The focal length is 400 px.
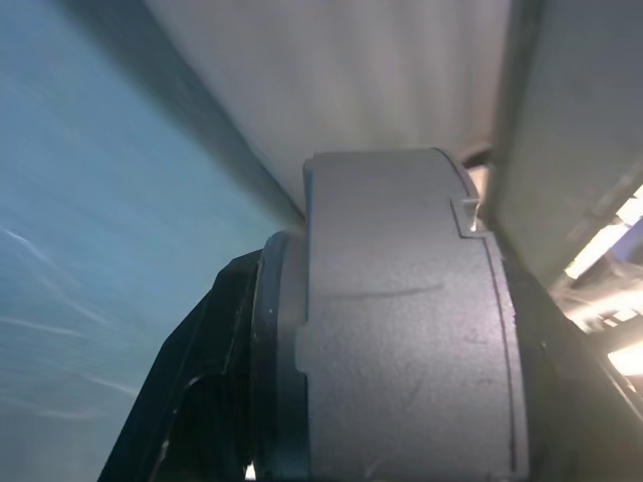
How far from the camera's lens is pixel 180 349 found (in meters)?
0.063

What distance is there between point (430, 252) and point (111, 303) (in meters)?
0.168

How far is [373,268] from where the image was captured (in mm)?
64

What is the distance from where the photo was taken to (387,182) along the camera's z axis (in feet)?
0.247

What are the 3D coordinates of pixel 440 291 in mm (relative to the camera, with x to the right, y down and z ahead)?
(19, 8, 64)

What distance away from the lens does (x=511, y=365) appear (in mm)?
59

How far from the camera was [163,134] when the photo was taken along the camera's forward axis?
37.9cm

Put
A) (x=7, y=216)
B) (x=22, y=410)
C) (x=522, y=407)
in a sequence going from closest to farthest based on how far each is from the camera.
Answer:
(x=522, y=407), (x=22, y=410), (x=7, y=216)

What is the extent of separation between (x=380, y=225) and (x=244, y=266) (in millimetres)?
28

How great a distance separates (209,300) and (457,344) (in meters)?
0.043

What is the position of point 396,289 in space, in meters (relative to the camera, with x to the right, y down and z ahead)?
(0.012, 0.007, 0.063)

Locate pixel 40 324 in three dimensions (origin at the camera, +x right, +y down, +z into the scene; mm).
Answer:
(-105, 30, 145)

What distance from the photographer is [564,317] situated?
0.067 m

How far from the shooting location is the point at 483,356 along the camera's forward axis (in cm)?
6.0

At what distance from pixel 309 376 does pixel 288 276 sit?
19 millimetres

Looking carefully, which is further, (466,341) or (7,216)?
(7,216)

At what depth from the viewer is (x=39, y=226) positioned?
17.0 centimetres

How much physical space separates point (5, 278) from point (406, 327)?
15.0 cm

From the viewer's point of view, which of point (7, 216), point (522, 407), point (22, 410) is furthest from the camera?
point (7, 216)

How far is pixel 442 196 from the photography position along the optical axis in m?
0.072

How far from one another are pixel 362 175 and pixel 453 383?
0.132ft

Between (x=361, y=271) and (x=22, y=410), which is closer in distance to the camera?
(x=361, y=271)

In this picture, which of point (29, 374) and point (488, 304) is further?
point (29, 374)
